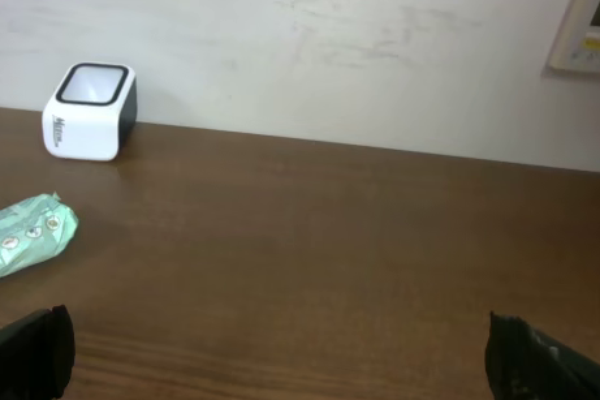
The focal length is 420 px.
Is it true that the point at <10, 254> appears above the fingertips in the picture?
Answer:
Yes
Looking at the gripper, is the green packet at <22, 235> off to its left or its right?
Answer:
Left
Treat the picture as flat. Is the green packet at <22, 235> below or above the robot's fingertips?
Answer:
Above
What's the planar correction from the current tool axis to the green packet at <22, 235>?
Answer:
Left by 7.8 in, down by 4.1 in
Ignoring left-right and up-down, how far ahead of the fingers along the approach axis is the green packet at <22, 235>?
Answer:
Roughly 8.4 in
